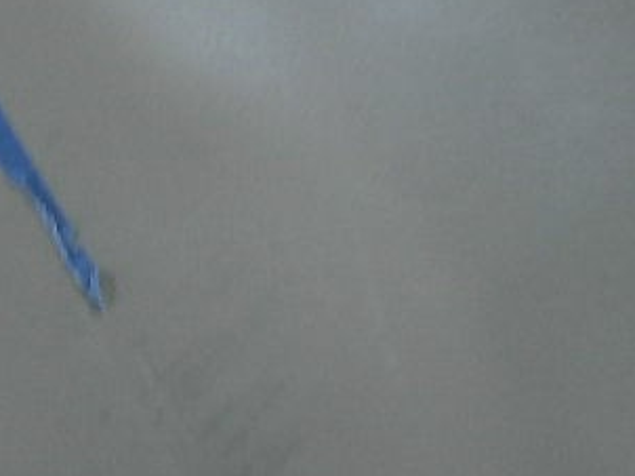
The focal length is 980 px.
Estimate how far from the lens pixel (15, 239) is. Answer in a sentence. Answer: The depth of pixel (15, 239) is 32.3 centimeters.
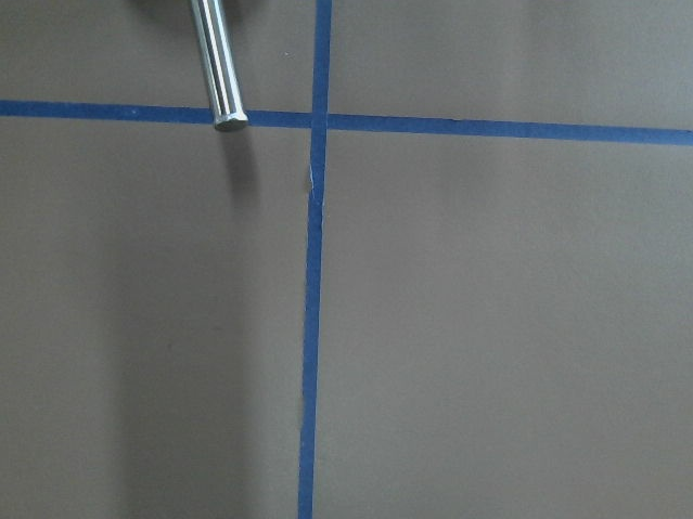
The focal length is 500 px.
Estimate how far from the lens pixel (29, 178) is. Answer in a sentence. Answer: The depth of pixel (29, 178) is 32.4 centimeters.
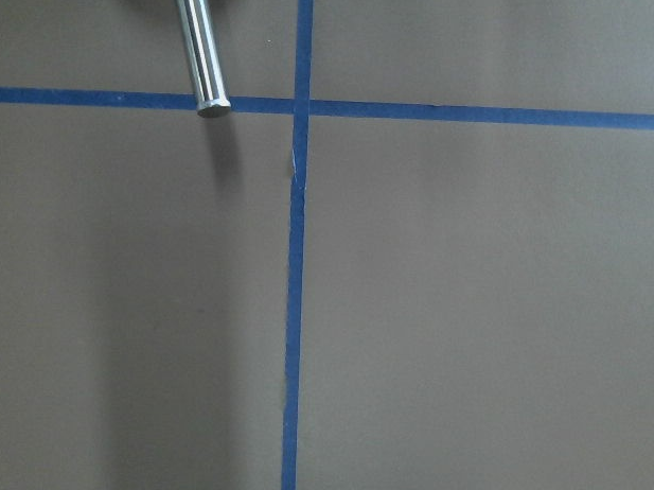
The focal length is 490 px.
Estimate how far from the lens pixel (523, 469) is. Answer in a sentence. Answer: The depth of pixel (523, 469) is 34.6 centimeters.
